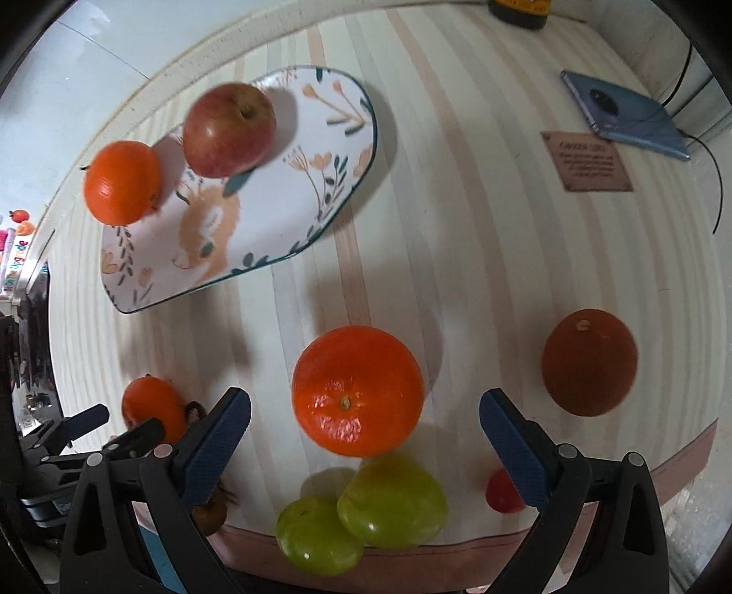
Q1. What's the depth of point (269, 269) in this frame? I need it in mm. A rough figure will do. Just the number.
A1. 175

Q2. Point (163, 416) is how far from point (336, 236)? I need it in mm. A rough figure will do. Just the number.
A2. 181

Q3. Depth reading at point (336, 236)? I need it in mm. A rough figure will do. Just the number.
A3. 166

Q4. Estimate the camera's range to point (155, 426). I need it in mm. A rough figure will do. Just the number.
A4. 138

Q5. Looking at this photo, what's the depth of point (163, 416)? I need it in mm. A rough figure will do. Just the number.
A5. 159

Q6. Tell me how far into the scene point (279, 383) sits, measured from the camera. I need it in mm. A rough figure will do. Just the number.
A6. 172

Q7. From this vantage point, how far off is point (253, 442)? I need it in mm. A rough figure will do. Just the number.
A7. 177

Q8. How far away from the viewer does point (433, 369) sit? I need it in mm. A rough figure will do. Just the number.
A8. 154

